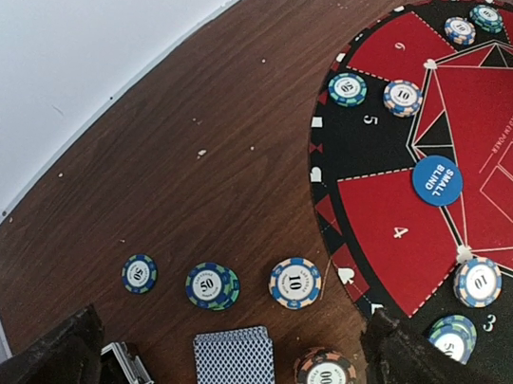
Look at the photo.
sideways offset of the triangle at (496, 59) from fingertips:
Right 310 millimeters.
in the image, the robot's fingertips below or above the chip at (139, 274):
Below.
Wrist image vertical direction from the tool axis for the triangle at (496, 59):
Up.
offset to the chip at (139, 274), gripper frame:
Left 92 millimeters, down 132 millimeters, forward 161 millimeters.
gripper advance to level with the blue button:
157 millimeters.
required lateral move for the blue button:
Right.
